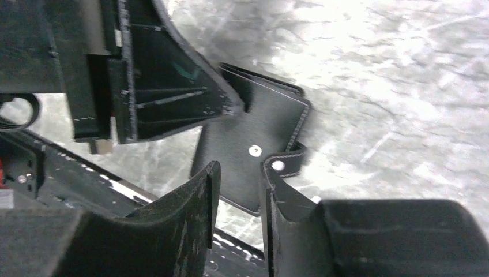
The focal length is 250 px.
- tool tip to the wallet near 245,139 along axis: 4.5 centimeters
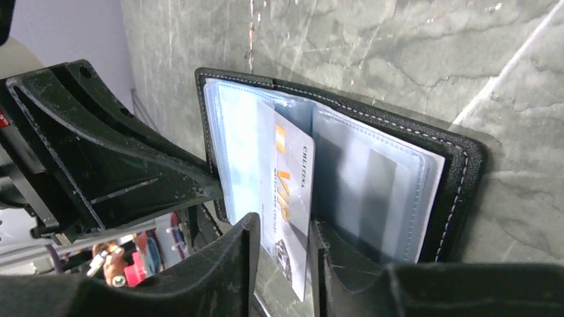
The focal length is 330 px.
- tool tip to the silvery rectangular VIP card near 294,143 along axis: 1.5 centimeters
